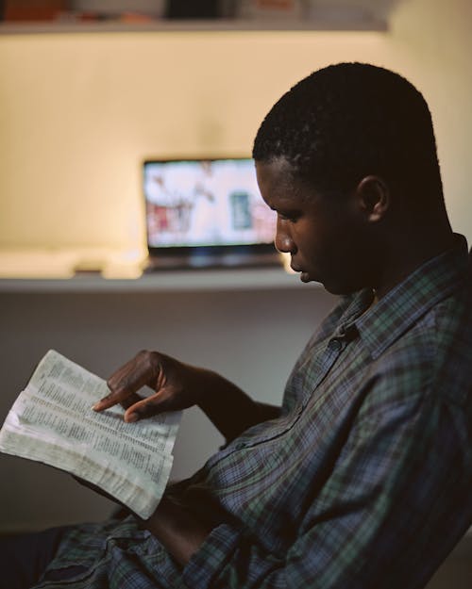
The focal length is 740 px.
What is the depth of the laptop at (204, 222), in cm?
193.4
